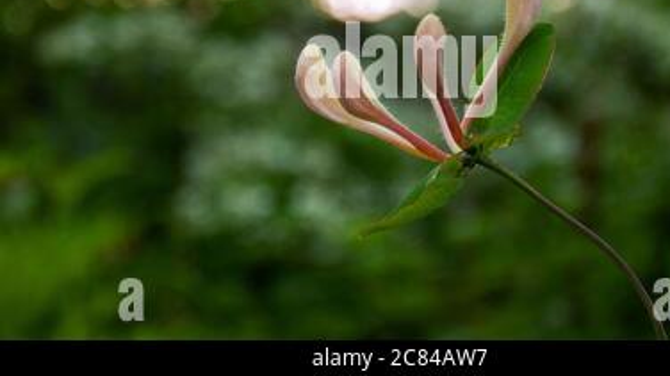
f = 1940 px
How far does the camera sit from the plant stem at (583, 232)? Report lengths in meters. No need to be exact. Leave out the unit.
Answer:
0.37
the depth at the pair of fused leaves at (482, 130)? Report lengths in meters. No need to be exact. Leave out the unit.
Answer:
0.40
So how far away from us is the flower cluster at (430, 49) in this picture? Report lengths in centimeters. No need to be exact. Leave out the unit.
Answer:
39
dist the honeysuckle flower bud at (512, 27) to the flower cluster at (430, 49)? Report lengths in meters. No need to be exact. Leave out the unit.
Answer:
0.02
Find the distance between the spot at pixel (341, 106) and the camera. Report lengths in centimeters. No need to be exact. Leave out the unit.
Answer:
39
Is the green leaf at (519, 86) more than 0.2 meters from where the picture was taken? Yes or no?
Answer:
Yes
